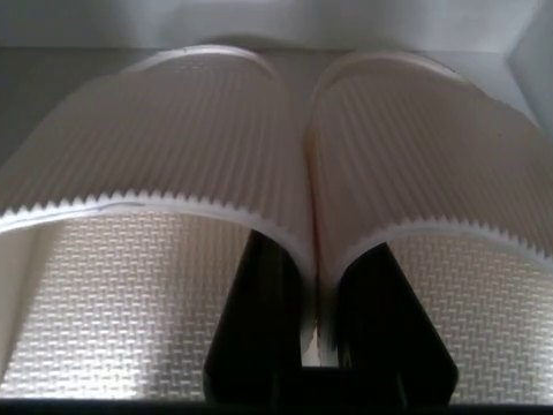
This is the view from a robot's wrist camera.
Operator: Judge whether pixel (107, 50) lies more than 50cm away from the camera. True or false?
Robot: False
